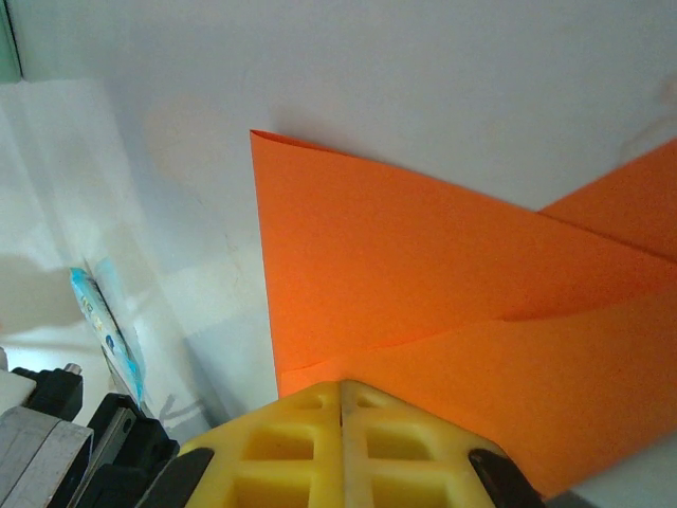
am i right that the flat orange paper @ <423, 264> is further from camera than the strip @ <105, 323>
no
